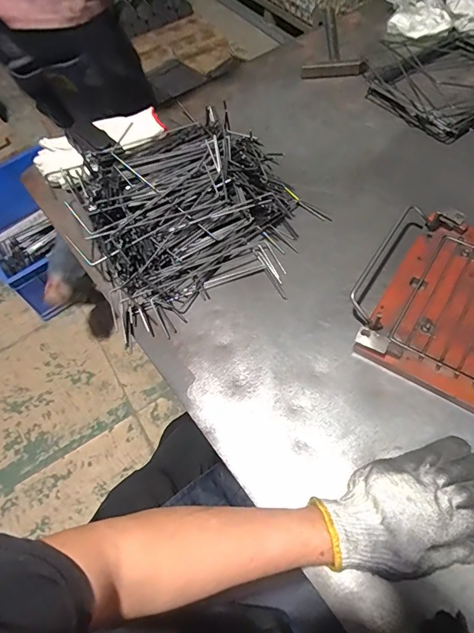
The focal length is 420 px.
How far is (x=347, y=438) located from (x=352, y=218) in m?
0.32

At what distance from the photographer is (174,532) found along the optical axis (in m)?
0.32

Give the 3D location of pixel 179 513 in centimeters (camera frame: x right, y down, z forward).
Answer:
(-4.5, 15.5, 33.3)

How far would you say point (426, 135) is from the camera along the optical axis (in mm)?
673

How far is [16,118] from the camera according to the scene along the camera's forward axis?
1.86m

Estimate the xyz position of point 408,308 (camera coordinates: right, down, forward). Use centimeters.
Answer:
(21.0, -1.0, 50.4)

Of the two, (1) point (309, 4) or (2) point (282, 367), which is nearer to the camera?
(2) point (282, 367)

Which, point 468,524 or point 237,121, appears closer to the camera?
point 468,524

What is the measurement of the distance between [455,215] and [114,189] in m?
0.46

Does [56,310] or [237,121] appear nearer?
[237,121]

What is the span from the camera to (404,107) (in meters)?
0.68

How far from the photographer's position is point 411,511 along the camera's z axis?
0.36 m

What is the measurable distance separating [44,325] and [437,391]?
130.9 centimetres

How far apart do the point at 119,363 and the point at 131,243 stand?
33.30 inches

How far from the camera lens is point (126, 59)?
760 millimetres

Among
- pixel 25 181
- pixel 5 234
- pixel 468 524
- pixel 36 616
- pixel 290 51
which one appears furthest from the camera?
pixel 5 234

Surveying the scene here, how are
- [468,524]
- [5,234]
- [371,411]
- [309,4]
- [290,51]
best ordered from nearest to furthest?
1. [468,524]
2. [371,411]
3. [290,51]
4. [5,234]
5. [309,4]

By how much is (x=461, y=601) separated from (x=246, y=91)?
2.666 feet

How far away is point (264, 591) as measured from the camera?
53.6 cm

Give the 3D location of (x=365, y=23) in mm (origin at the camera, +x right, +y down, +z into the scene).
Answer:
(260, -591, 831)

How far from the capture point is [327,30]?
2.774 feet

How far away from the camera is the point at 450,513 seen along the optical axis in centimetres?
36.5

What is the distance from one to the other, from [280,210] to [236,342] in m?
0.21
